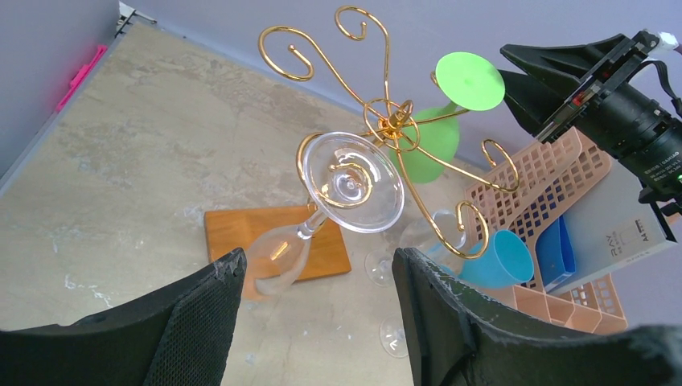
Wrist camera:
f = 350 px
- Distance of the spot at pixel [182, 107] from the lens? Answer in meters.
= 0.584
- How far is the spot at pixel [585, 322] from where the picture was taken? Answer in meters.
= 0.690
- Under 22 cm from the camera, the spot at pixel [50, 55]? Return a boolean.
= False
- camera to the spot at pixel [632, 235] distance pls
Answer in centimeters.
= 52.8
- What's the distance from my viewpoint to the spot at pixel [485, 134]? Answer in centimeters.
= 83.2
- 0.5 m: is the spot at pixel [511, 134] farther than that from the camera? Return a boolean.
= True
